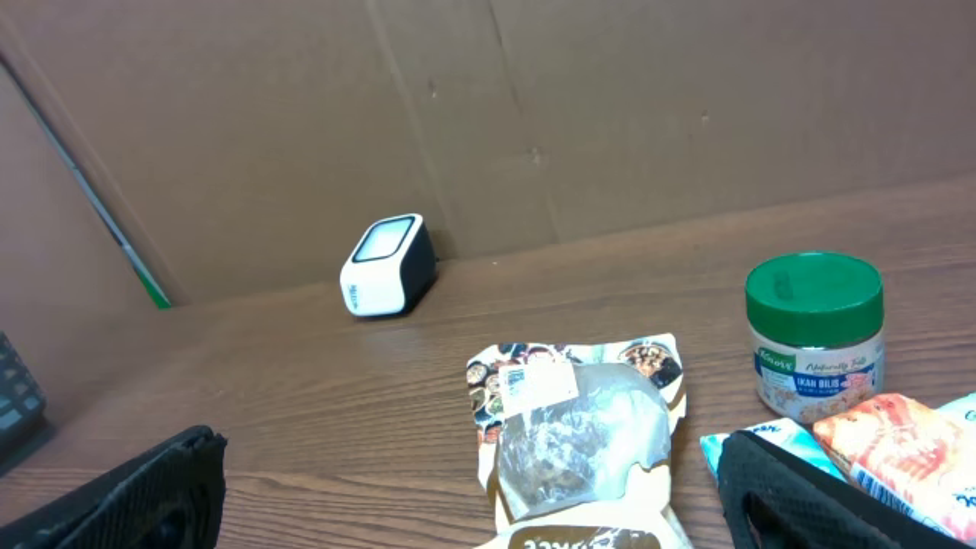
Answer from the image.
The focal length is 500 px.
how far is the jar at [815, 290] in front of gripper along the direction its pointing
(Unit: centimeters) Roughly is fine. Answer in JSON.
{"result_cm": 17}
how much further does the gripper need to advance to be level with the snack bag at [577, 404]
(Unit: centimeters) Roughly is fine. Answer in JSON.
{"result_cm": 16}
Left/right offset of the jar at [815, 290] with respect to the end effector? (Unit: centimeters) Roughly is fine. Answer in JSON. Use signs: + is left.
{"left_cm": -18}
Compared with the jaws, is the snack bag at [577, 404] on the left or the right? Answer in JSON.
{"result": "right"}
